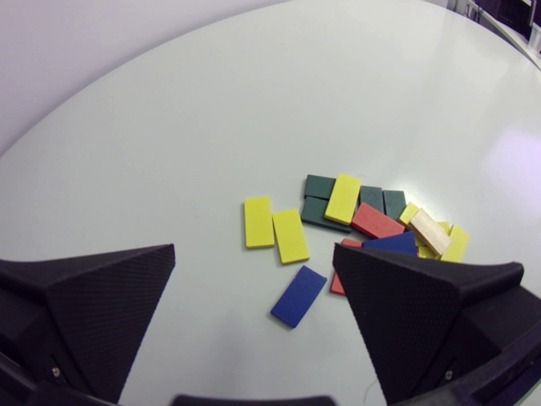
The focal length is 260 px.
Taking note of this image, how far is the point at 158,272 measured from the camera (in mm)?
91

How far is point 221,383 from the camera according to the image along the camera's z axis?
14.8 centimetres

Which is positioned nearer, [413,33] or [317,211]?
[317,211]

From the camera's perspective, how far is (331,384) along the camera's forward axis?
0.14m

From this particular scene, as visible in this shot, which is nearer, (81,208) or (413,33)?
(81,208)

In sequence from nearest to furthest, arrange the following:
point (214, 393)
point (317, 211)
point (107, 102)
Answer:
point (214, 393), point (317, 211), point (107, 102)

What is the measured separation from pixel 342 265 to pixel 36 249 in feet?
1.03

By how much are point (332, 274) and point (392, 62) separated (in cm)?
32.1

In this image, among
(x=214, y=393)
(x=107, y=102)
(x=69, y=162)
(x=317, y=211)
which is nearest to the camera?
(x=214, y=393)

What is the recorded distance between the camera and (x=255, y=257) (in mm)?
192

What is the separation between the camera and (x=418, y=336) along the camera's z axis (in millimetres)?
53

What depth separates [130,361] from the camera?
2.55 inches

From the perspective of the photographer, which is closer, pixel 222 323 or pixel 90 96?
pixel 222 323

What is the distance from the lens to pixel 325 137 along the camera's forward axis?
243mm

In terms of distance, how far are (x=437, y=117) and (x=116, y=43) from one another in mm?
526

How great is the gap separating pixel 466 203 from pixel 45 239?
1.475ft

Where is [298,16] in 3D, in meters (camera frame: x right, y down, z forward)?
(0.062, -0.353, 0.394)

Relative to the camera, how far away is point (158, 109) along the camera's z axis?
28.2cm

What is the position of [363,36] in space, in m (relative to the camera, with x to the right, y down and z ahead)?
(0.164, -0.277, 0.349)

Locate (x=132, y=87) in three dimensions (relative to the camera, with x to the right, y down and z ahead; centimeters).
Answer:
(-20.7, -17.3, 31.6)

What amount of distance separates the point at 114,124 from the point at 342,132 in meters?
0.28

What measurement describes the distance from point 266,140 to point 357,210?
0.358 feet

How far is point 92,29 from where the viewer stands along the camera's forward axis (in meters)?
0.29
